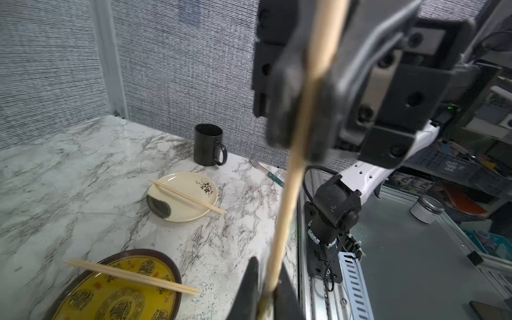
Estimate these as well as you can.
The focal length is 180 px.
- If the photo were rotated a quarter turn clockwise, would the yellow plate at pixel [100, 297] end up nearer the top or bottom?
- top
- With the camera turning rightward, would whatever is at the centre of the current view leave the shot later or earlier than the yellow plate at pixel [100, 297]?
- later
